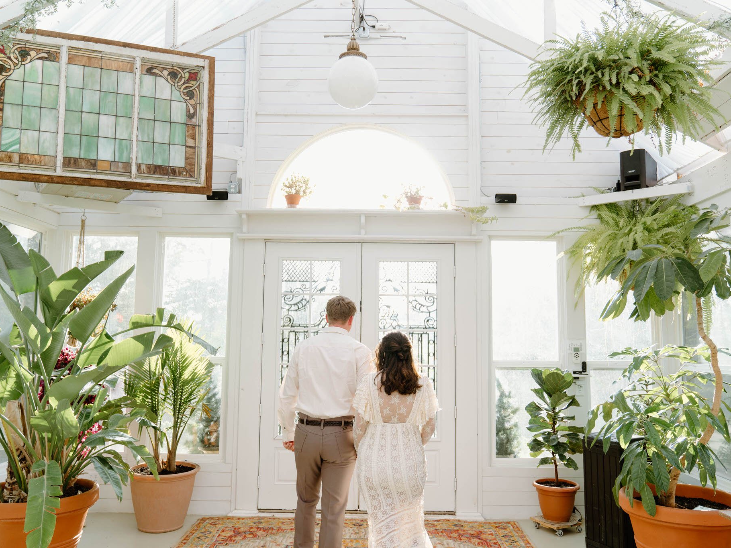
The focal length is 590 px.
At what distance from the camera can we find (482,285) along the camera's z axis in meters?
4.92

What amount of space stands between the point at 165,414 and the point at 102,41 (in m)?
2.96

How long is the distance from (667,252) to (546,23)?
5.87ft

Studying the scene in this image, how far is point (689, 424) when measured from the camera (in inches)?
113

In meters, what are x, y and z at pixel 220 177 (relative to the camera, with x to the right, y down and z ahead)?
(-1.26, -0.84, 5.11)

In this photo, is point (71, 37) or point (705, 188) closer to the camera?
point (71, 37)

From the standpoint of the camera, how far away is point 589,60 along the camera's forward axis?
2.57 m

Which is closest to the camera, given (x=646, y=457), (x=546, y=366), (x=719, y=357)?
(x=646, y=457)

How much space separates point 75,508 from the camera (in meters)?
2.84

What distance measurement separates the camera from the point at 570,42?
278 cm

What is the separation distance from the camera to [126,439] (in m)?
2.89

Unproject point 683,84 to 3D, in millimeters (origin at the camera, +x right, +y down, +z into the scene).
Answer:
(1337, -798, 2442)

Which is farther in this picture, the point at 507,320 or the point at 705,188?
the point at 507,320

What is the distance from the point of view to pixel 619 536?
370 cm

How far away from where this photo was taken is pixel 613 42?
98.8 inches

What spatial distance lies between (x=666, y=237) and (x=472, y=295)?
1532 millimetres

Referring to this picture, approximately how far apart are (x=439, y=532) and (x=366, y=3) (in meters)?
4.42

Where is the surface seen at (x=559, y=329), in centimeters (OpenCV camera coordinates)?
(164, 47, 493)

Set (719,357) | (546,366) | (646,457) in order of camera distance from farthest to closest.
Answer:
(546,366)
(719,357)
(646,457)

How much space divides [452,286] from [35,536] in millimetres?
3417

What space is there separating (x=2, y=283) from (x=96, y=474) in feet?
5.55

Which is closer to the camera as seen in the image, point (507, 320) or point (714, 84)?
point (714, 84)

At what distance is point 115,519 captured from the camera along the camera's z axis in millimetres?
4567
